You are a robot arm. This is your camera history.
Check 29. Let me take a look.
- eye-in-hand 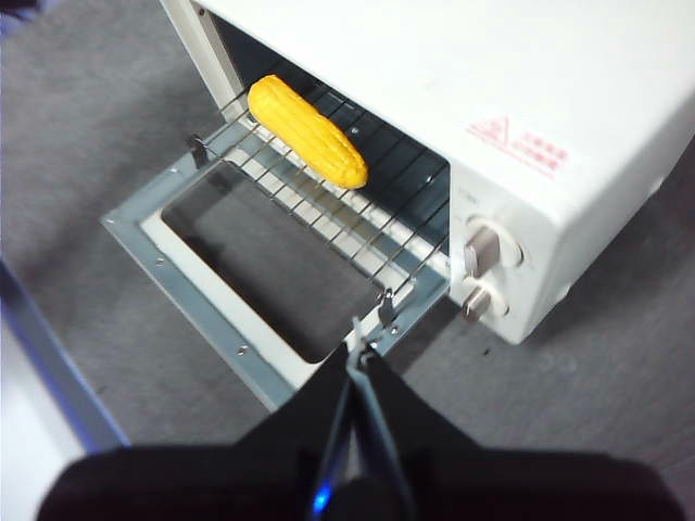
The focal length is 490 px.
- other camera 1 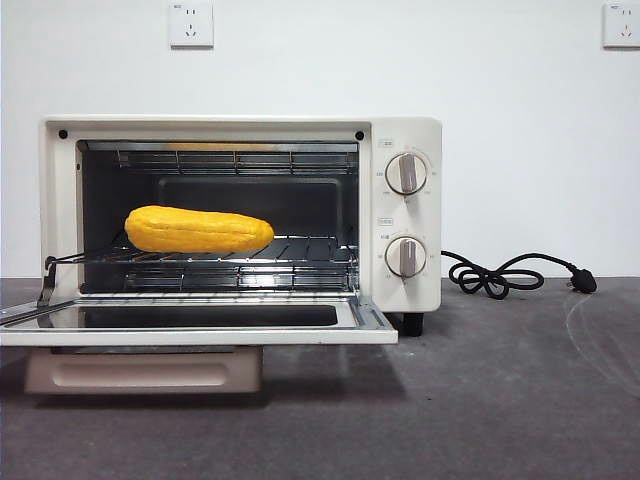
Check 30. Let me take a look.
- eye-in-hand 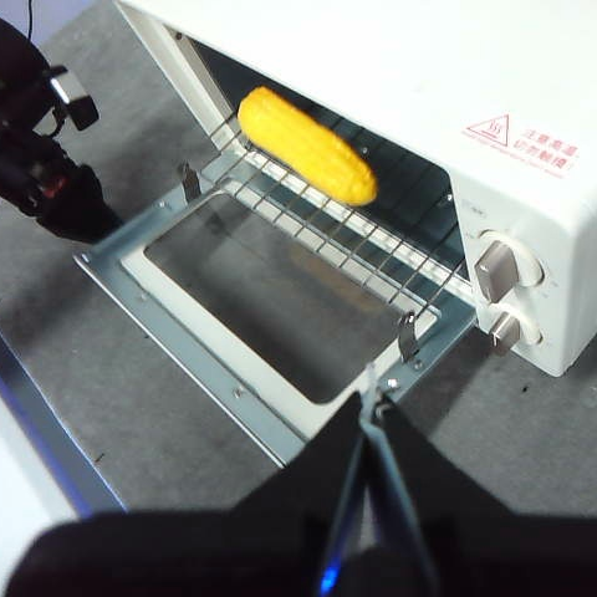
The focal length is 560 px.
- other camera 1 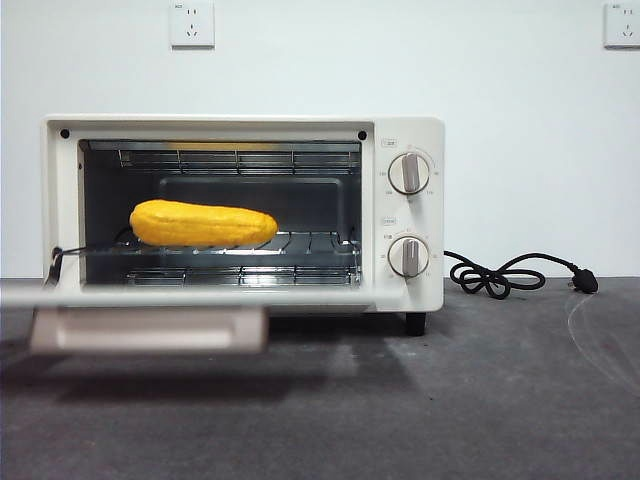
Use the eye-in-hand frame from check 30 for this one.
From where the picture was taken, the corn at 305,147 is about 37.7 centimetres away.
